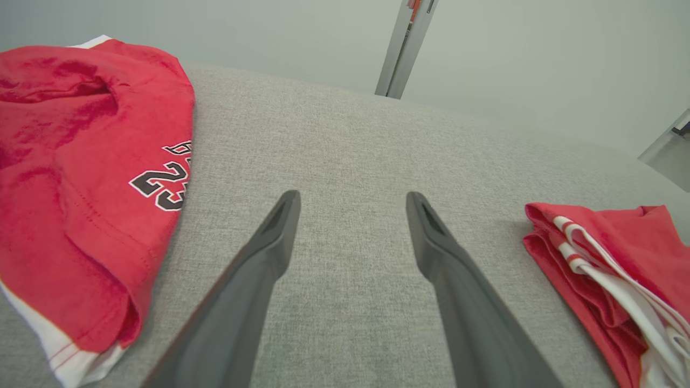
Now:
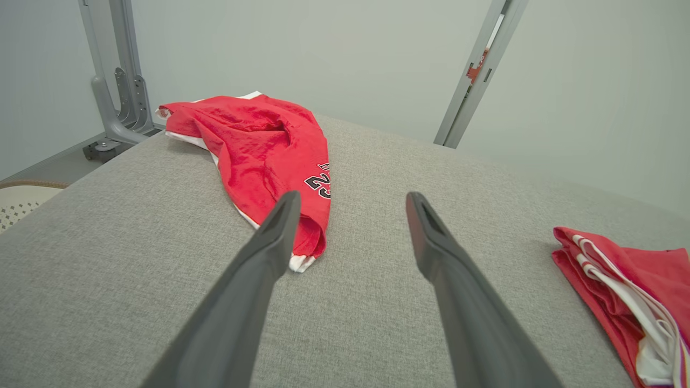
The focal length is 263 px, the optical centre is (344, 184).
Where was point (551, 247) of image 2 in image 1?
[520, 227]
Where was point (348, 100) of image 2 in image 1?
[265, 44]
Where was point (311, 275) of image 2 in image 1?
[124, 378]
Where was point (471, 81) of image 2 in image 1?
[413, 12]
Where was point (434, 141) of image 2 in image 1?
[377, 87]
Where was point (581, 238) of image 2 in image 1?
[567, 222]
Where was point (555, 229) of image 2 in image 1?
[528, 206]
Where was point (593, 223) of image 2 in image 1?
[560, 181]
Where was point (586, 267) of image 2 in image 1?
[575, 262]
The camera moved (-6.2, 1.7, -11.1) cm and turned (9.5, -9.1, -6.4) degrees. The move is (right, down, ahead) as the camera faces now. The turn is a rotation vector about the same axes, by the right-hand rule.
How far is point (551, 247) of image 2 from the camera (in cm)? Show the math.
Same point in image 1: (520, 227)
Lens distortion: small
Without the rotation = (520, 227) rotated by (-9.5, 9.1, 6.4) degrees = (590, 309)
Shift in y = 309 − 247 = 62 px
Pixels from centre = 309 − 184 = 125 px
Depth = (focal length × move down − pixels from centre × move ahead) ÷ shift = (263 × 1.7 − 125 × (-11.1)) ÷ 62 = (447.1 − (-1387.5)) ÷ 62 = 1834.6 ÷ 62 = 29.6 cm
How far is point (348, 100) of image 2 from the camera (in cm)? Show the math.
Same point in image 1: (265, 44)
Lens distortion: small
Without the rotation = (265, 44) rotated by (-9.5, 9.1, 6.4) degrees = (325, 94)
Shift in x = 325 − 348 = -23 px
Pixels from centre = 325 − 344 = -19 px
Depth = (focal length × move right − pixels from centre × move ahead) ÷ shift = (263 × (-6.2) − (-19) × (-11.1)) ÷ (-23) = (-1630.6 − 210.9) ÷ (-23) = -1841.5 ÷ (-23) = 80.1 cm
